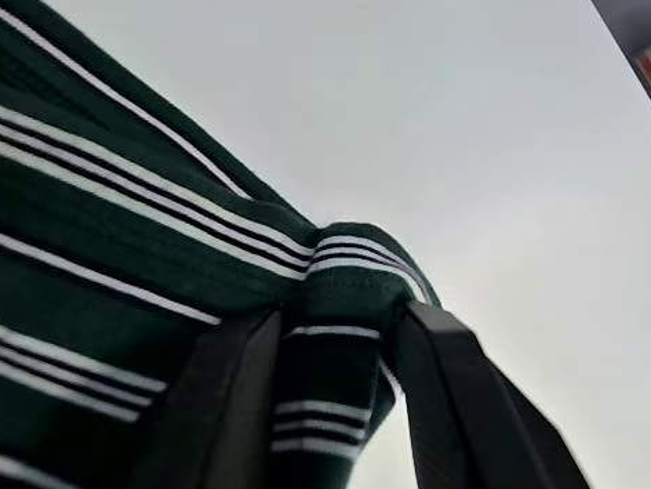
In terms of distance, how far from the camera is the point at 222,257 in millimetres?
98

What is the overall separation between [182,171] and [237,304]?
1.29 inches

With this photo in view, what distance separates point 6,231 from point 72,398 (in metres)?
0.032

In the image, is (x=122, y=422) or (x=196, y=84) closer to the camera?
(x=122, y=422)

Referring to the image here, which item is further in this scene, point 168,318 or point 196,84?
point 196,84

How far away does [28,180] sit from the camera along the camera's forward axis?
0.270ft

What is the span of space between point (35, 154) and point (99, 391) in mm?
46

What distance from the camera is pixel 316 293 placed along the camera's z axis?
96mm

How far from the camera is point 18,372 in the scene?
7.2 centimetres

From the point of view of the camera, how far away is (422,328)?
0.076m

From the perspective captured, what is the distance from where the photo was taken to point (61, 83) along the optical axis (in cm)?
11.4

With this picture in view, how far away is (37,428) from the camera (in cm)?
7.0

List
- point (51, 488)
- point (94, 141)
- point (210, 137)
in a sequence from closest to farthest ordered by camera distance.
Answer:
1. point (51, 488)
2. point (94, 141)
3. point (210, 137)

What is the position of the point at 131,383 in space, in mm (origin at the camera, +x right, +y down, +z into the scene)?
(-35, 26, 79)

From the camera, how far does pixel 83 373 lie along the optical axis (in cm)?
7.6

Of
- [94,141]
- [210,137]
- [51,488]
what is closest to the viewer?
[51,488]

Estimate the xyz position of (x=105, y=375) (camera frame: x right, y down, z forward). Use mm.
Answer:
(-40, 24, 78)

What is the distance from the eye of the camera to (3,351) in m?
0.072

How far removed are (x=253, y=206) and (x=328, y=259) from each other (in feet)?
0.073

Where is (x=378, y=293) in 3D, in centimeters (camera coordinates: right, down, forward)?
(1.2, 1.1, 9.2)

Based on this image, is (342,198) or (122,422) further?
(342,198)

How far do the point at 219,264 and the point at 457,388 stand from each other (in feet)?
0.195
